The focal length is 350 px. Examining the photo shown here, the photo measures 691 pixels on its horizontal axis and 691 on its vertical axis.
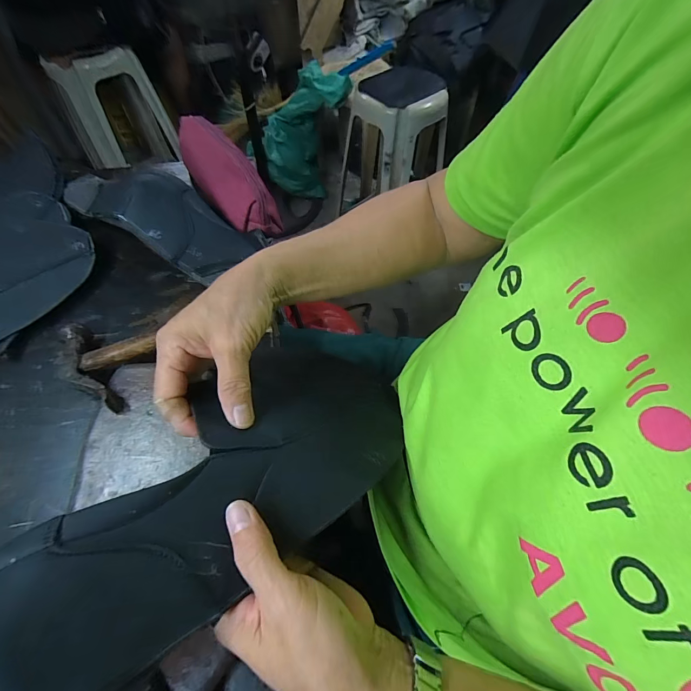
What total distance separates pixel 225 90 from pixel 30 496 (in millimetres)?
1686

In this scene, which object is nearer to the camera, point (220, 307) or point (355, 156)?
point (220, 307)

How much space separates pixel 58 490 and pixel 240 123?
1572 mm

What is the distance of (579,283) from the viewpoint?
0.552 ft

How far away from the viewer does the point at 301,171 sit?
4.784 feet

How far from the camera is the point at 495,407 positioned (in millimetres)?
209

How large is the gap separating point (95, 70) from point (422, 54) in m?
1.14

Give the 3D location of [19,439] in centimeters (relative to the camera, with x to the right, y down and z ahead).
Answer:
(-29.7, 8.6, 31.8)

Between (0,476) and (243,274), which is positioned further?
(0,476)

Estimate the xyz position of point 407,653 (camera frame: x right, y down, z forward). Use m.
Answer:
(0.036, 0.177, 0.201)

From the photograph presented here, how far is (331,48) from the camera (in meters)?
1.52

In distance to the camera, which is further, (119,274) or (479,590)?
(119,274)

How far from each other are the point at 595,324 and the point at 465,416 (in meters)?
0.09

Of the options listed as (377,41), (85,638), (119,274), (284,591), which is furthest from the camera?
(377,41)

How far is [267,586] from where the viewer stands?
6.96 inches

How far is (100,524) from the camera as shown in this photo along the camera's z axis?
172 millimetres

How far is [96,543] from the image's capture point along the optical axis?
16.7cm

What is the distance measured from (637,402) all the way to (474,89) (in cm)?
165.3

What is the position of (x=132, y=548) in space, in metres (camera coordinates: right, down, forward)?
(-0.106, 0.101, 0.173)

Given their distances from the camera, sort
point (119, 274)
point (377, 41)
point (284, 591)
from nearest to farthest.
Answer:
point (284, 591) < point (119, 274) < point (377, 41)

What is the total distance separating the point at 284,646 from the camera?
166mm

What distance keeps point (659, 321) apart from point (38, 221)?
0.60 metres

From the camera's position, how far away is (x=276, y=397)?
28.9cm
